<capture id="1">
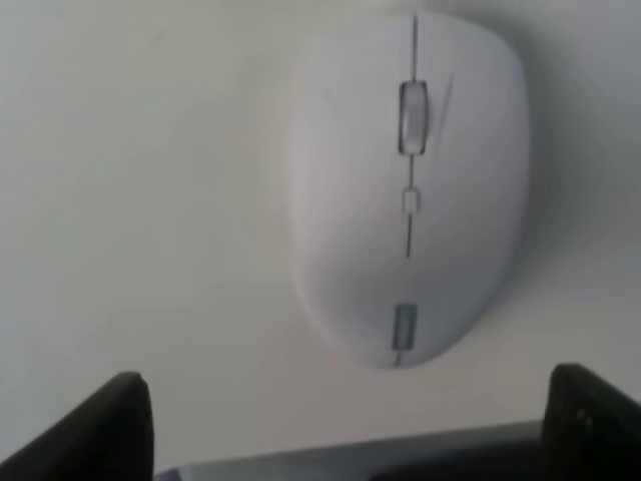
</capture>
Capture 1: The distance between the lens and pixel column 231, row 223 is 18.6 cm.
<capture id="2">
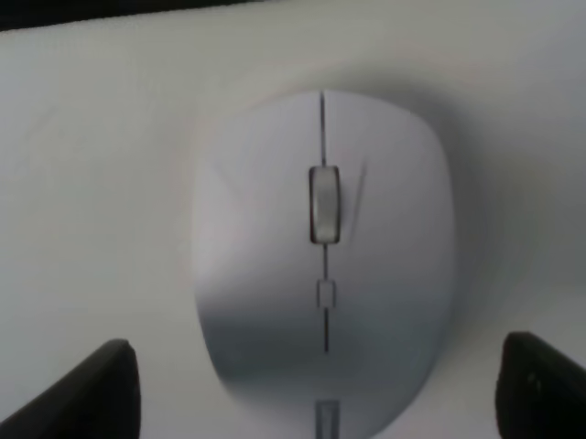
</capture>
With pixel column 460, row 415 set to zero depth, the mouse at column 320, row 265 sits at -6.0 cm.
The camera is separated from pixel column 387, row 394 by 13.6 cm.
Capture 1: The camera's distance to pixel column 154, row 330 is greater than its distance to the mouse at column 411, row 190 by 5.5 cm.
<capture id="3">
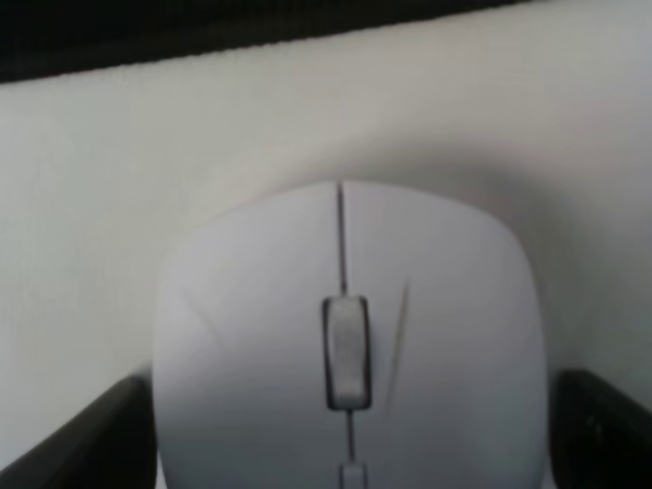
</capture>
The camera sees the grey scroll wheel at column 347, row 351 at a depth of 8.9 cm.
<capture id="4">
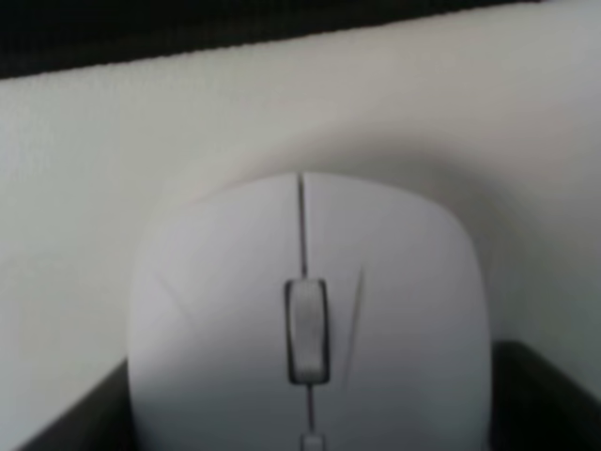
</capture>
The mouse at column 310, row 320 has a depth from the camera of 8.7 cm.
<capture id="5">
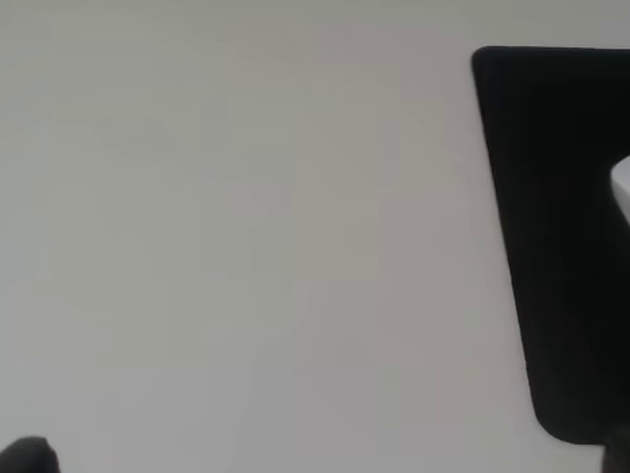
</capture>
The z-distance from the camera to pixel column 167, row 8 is 63.8 cm.
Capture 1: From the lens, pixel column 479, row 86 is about 14.7 cm away.
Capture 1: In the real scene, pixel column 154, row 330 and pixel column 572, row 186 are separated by 13.9 cm, point to point.
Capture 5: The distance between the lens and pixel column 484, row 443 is 41.6 cm.
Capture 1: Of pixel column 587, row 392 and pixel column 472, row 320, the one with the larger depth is pixel column 472, row 320.
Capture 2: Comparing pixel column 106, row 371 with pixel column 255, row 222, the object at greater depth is pixel column 255, row 222.
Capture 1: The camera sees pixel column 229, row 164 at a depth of 17.7 cm.
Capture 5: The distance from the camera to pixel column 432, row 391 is 43.3 cm.
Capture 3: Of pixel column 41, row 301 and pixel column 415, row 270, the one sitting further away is pixel column 41, row 301.
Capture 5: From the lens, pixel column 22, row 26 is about 61.3 cm away.
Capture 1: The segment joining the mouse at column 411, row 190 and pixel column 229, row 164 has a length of 5.7 cm.
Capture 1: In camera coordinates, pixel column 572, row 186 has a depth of 18.1 cm.
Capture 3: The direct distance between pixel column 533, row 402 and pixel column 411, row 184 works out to 3.9 cm.
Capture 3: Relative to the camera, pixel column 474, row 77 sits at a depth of 9.6 cm.
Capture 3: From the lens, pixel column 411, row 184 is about 10.5 cm away.
